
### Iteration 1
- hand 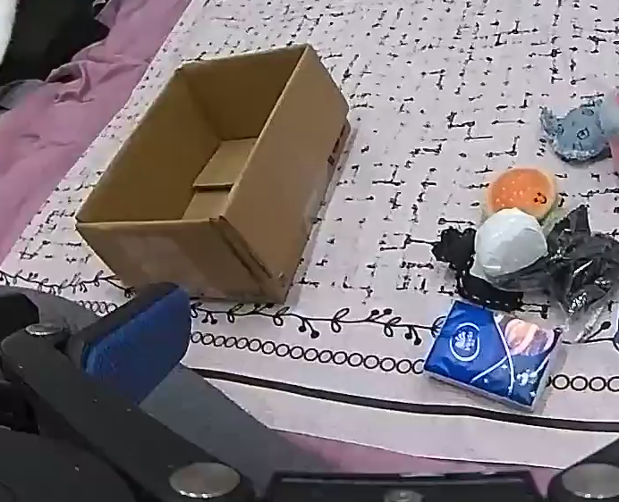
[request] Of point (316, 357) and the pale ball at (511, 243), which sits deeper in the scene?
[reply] It's point (316, 357).
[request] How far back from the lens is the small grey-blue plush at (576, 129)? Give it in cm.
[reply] I'd say 49.5 cm.

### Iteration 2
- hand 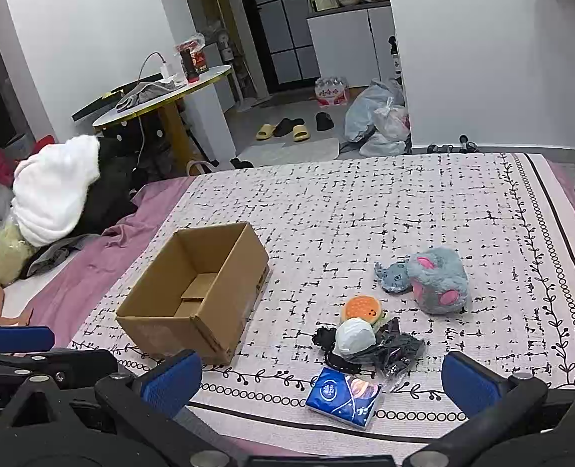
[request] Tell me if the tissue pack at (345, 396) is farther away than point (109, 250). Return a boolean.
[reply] false
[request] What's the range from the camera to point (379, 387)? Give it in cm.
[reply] The camera is 38.2 cm from point (379, 387).

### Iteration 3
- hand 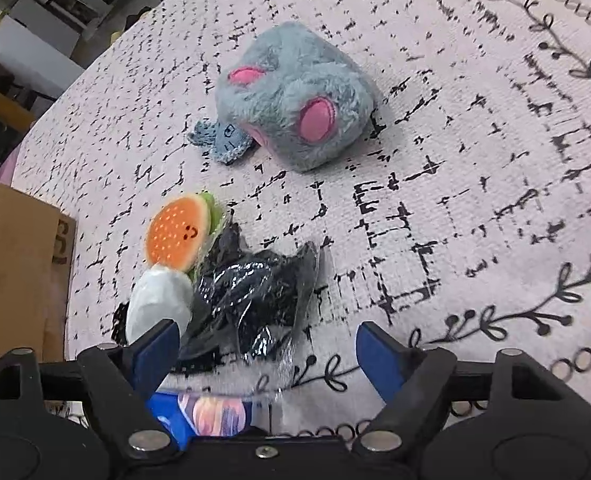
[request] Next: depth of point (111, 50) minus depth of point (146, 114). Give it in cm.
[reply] 19.8 cm, approximately.
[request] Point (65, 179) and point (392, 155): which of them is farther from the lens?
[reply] Point (65, 179) is deeper.

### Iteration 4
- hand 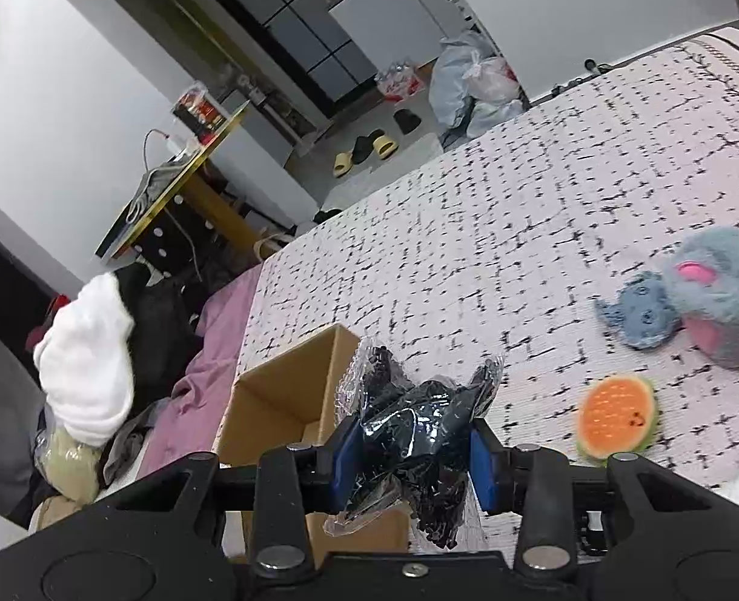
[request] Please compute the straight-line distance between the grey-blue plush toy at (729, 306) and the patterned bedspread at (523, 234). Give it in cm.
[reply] I get 26.2 cm.
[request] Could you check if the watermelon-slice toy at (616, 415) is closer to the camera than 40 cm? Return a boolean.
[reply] true
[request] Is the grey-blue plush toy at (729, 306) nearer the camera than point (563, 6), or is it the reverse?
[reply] The grey-blue plush toy at (729, 306), by the look of it.

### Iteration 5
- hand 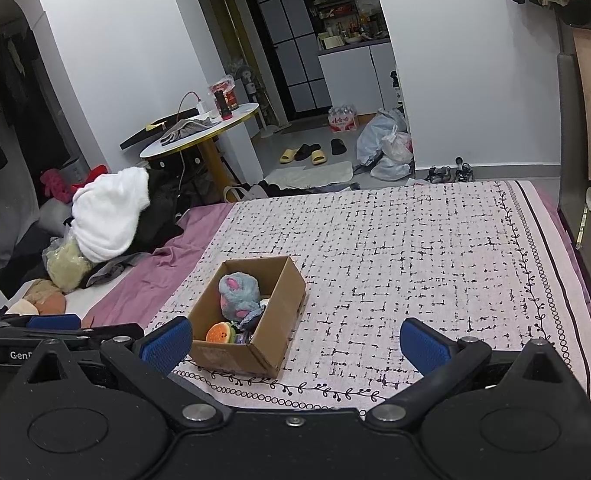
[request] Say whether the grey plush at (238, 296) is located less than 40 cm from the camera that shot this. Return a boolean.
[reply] false
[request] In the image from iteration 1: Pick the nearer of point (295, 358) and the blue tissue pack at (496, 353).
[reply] Looks like the blue tissue pack at (496, 353).
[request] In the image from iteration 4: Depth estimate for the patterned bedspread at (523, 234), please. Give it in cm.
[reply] I'd estimate 44.6 cm.
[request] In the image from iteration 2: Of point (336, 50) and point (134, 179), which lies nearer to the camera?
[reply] Point (134, 179) is closer.
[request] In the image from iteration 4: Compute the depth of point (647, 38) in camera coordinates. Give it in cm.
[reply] I'd say 114.7 cm.
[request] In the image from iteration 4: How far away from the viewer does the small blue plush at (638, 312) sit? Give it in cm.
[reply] Approximately 28.7 cm.
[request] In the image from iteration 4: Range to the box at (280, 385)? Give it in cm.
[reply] The box at (280, 385) sits about 43.0 cm away.
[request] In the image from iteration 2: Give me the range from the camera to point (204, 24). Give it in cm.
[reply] I'd estimate 311.6 cm.
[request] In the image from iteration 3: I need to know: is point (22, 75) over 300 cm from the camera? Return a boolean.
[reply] false
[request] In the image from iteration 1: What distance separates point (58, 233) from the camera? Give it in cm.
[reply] Close to 70.3 cm.
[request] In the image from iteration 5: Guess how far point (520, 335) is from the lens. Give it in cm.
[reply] About 39.5 cm.
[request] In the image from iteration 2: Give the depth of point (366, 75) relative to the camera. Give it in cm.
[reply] About 278.6 cm from the camera.
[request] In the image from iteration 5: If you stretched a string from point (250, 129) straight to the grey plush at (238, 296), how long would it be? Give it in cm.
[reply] I get 305.6 cm.
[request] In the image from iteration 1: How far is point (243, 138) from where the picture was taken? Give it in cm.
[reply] Approximately 66.1 cm.
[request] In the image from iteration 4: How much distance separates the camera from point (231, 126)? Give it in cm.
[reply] It's 97.8 cm away.
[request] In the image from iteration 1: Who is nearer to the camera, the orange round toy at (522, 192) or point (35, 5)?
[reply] Going with the orange round toy at (522, 192).
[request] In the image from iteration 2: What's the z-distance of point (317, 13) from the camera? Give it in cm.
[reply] Maybe 259.2 cm.
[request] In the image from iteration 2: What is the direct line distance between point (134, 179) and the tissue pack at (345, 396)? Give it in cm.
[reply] roughly 104.9 cm
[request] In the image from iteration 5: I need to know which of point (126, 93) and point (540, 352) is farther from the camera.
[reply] Point (126, 93) is the more distant one.
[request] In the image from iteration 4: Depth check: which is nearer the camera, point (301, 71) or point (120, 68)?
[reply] I'd say point (120, 68).
